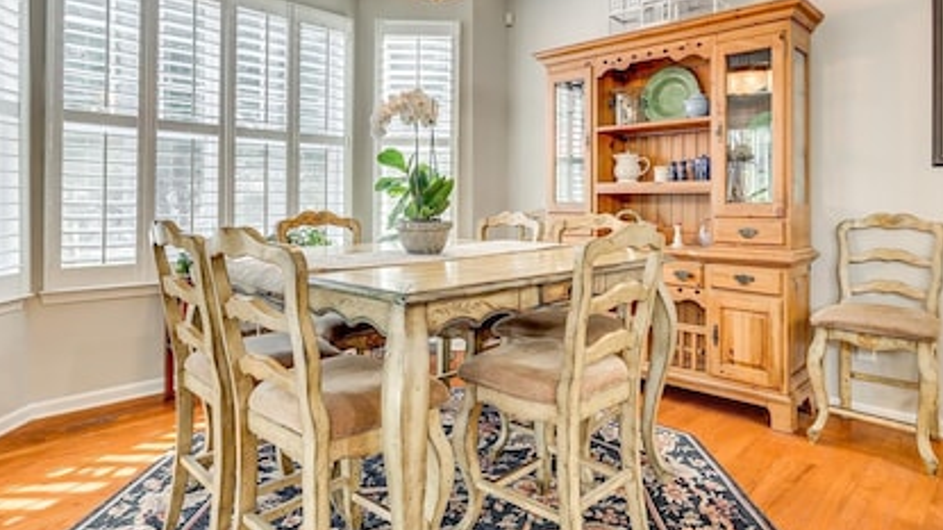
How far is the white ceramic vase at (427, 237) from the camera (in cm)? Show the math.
Opposite edges: (397, 236), (449, 235)
Actual span ≈ 20.8 cm
Span in pixels = √((449 − 397)² + (236 − 235)²) = 52 px
Focal length ≈ 620 px
Distance from the camera = focal length × actual span / span in pixels = 620 × 20.8 / 52 = 248.0 cm
